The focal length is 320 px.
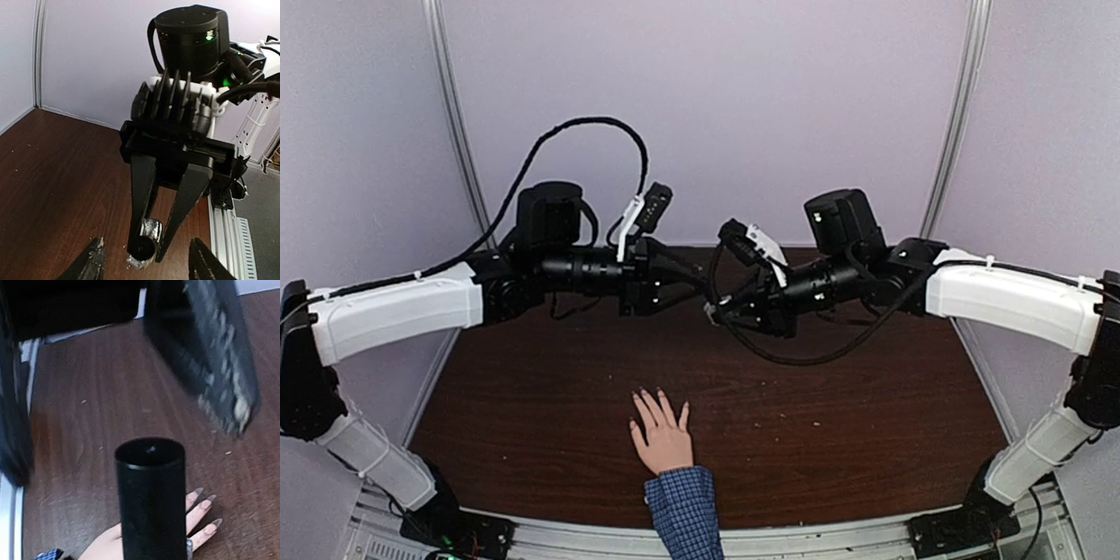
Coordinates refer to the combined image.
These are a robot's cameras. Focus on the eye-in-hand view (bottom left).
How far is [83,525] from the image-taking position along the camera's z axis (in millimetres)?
375

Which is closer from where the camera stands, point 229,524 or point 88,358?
point 229,524

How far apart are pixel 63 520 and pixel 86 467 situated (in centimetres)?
8.1

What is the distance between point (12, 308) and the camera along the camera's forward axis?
0.353ft

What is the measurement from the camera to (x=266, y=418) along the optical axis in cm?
41.9

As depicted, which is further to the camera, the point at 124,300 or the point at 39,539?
the point at 39,539

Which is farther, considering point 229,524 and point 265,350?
point 265,350

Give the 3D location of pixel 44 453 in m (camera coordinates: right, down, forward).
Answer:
(-0.144, 0.050, 0.460)

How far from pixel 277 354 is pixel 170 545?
505 mm

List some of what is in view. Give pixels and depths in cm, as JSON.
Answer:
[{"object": "tall black cap", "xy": [150, 512], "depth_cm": 6.0}]

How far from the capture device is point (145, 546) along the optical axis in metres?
0.06

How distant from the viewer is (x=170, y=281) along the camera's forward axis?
98 millimetres

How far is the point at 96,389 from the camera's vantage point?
52.5 cm

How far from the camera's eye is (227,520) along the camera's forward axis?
342 millimetres

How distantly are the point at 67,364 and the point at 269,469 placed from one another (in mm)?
404

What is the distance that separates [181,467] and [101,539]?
307mm

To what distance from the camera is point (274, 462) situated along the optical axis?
0.38 m

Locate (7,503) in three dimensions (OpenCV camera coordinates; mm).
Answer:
(-188, 118, 413)
